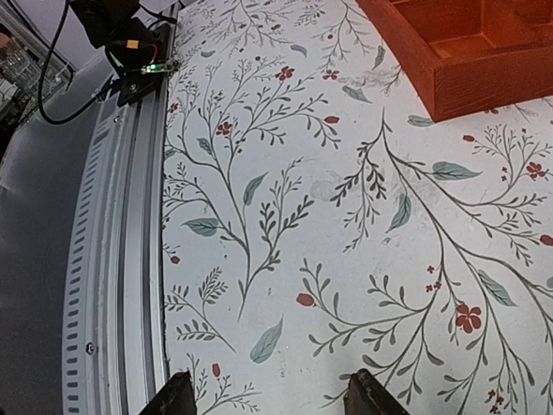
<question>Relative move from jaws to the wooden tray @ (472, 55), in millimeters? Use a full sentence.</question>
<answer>I'd say 122 millimeters to the right, 115 millimeters up and 110 millimeters forward.</answer>
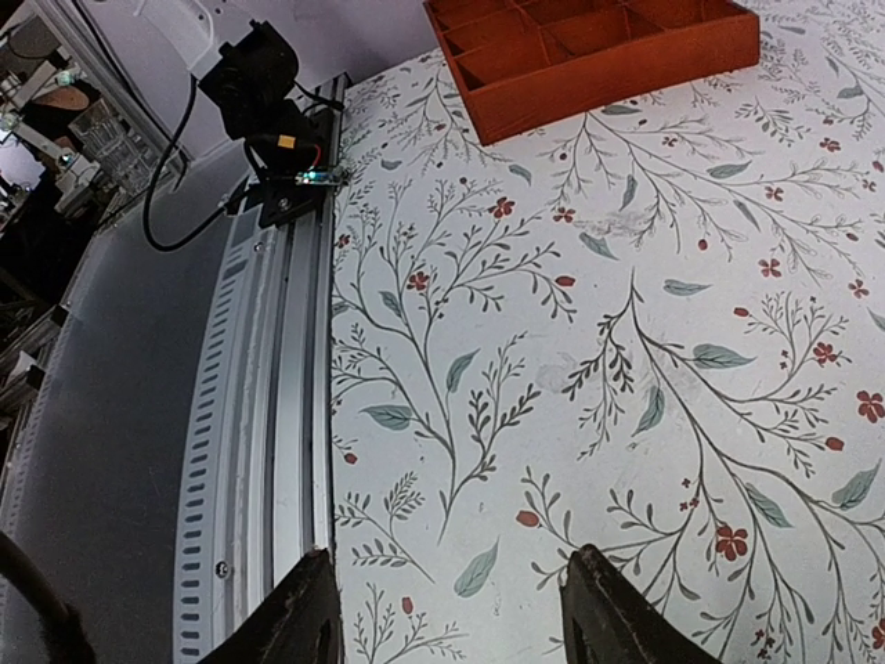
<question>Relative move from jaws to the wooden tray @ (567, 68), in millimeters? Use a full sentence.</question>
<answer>I'd say 93 millimeters to the right, 133 millimeters up and 303 millimeters forward.</answer>
